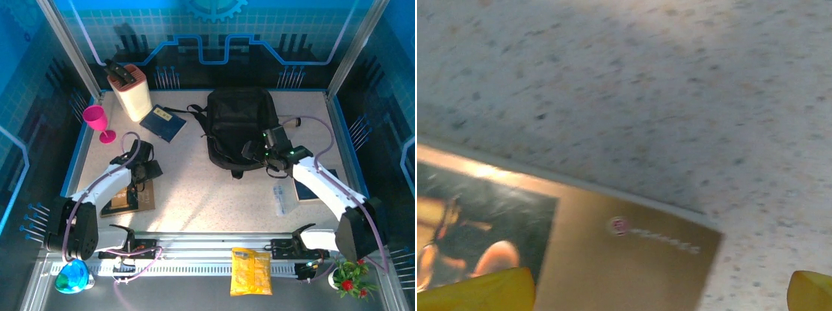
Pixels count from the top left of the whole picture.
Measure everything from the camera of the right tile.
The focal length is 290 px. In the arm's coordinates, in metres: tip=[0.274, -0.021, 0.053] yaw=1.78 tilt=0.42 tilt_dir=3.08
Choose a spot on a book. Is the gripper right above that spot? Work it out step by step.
Book: at (604, 292)
Going straight down, the gripper lands at: (654, 263)
Offset right in the image ≈ -0.020 m
Offset up in the image ≈ -0.012 m
Image right, in the arm's axes = (cos(yaw), sin(yaw)) = (cos(1.78), sin(1.78)) = (-0.208, 0.978)
Image up, in the arm's axes = (-sin(yaw), cos(yaw)) = (-0.978, -0.208)
Move = offset right × image right + offset up × image up = -0.020 × (-0.208, 0.978) + (-0.012) × (-0.978, -0.208) = (0.016, -0.017) m
New position = tip + move = (0.274, -0.021) + (0.016, -0.017) = (0.290, -0.038) m
Distance to move = √(0.016² + (-0.017)²) = 0.023 m
Lined up (within 0.02 m)? 0.023 ≥ 0.02, so no
